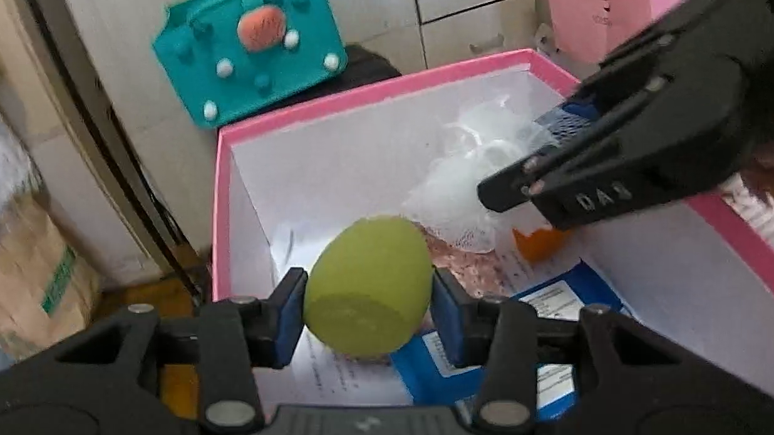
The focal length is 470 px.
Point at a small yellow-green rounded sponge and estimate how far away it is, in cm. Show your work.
Location: (372, 278)
Edge pixels: (317, 262), (426, 308)
Size in the image = sqrt((426 - 317)^2 + (308 - 262)^2) = 118 px
Physical size ≈ 3.6 cm
Depth = focal length * physical size / size in the image = 470 * 3.6 / 118 = 14.3 cm
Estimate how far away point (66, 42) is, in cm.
82.7
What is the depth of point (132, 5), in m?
0.793
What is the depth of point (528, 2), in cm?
111.3
